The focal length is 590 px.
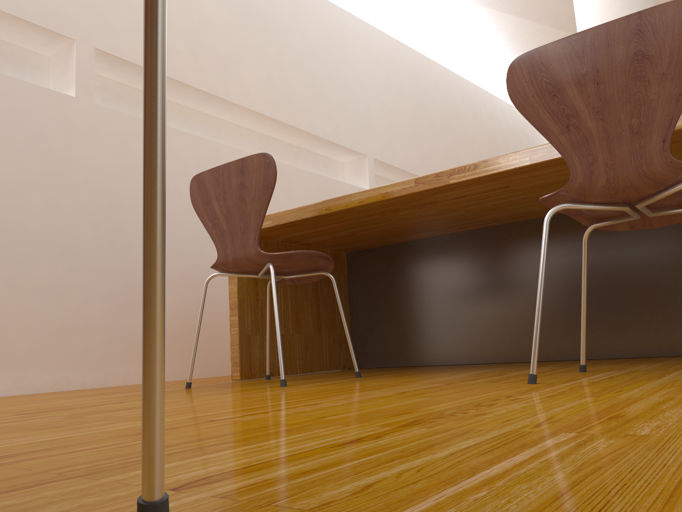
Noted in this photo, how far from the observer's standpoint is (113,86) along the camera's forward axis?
2902 millimetres

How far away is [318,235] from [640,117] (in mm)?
1466

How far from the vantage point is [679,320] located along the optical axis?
79.0 inches

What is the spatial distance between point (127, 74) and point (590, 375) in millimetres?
2490

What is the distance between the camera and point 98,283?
8.03ft

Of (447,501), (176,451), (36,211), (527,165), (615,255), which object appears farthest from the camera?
(36,211)

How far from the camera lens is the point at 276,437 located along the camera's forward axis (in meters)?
0.64

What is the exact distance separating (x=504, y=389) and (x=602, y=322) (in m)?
1.23

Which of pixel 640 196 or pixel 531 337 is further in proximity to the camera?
pixel 531 337

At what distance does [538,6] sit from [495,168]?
14.3 ft

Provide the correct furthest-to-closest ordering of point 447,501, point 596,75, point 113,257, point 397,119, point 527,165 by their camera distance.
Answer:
point 397,119
point 113,257
point 527,165
point 596,75
point 447,501

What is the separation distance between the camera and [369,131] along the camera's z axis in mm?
4352

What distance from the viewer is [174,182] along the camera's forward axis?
284 cm

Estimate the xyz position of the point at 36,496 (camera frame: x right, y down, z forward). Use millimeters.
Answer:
(-215, 170, 417)

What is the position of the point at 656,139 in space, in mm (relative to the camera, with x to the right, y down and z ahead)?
(594, -219, 1113)

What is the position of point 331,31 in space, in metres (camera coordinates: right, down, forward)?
(-0.07, -1.57, 4.13)

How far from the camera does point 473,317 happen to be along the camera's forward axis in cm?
245

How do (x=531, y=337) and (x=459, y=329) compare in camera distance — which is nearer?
(x=531, y=337)

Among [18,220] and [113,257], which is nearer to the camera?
[18,220]

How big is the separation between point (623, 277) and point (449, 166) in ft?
11.1

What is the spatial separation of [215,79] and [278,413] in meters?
2.61

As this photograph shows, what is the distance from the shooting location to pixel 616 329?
212 centimetres

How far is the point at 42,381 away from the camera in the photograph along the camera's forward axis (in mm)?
2213
